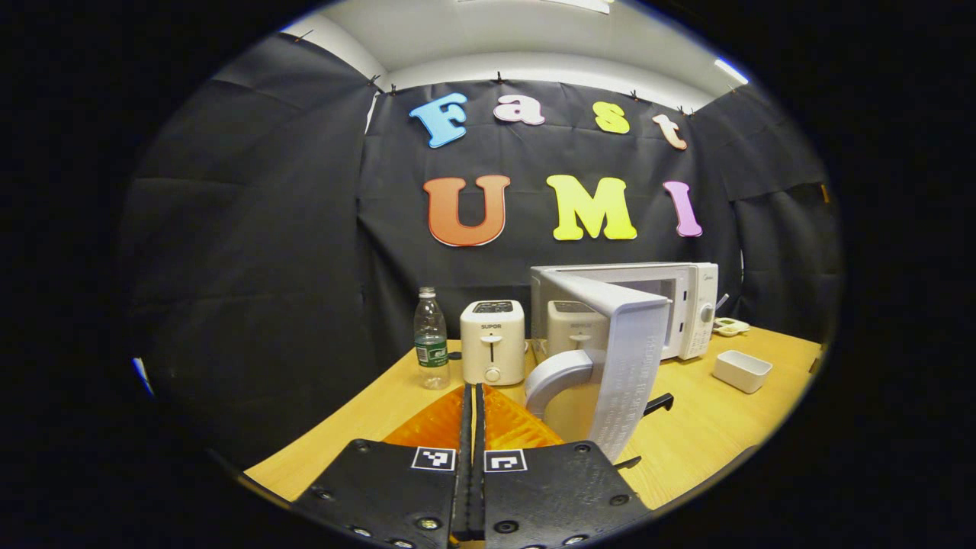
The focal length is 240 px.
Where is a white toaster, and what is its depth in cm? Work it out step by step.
Pixel: (492, 319)
Opposite edges: (461, 343), (524, 341)
Size in pixels = sqrt((524 - 461)^2 + (343 - 341)^2) = 63 px
Actual size ≈ 11.5 cm
Distance from the camera = focal length * actual size / size in pixels = 240 * 11.5 / 63 = 43.8 cm
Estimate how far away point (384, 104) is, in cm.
78.2
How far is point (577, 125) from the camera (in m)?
0.796
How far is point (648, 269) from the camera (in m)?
0.385
